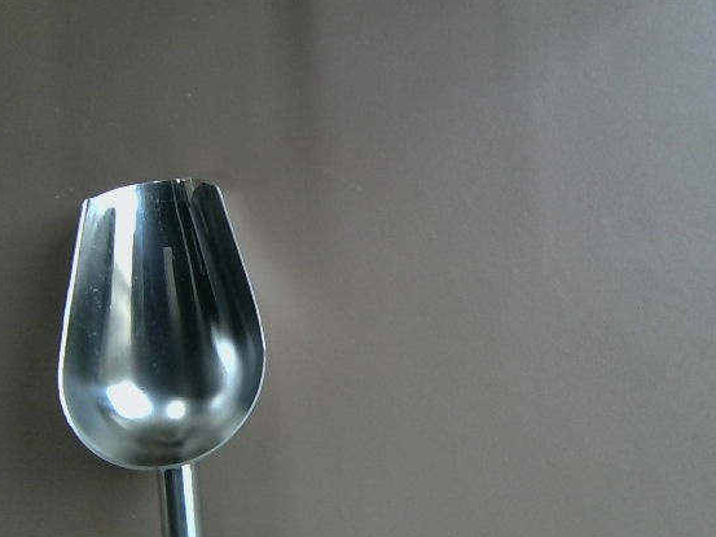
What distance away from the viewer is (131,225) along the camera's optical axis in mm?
298

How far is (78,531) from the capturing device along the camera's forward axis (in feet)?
1.04

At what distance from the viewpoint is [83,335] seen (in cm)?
29.0

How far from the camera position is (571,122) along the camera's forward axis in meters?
0.33

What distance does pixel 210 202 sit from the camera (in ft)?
0.99

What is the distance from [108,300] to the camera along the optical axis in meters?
0.29

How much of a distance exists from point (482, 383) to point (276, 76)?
0.20 metres

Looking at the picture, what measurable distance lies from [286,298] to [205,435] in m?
0.08

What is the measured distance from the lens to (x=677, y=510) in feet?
1.04

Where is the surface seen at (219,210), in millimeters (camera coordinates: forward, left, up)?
(304, 69, 29)

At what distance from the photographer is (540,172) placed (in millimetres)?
326

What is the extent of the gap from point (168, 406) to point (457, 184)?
0.19 metres

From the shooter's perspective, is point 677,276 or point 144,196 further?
point 677,276

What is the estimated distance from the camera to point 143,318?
29.2 centimetres

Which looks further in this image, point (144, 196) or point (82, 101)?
point (82, 101)

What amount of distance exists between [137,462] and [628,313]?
0.860 feet

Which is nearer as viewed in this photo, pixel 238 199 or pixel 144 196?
pixel 144 196

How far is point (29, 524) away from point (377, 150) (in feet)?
0.89

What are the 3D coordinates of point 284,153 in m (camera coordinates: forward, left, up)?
(0.326, 0.040, 0.062)

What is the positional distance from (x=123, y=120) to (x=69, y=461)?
0.18 metres

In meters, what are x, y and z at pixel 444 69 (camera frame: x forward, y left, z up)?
(0.328, -0.047, 0.109)
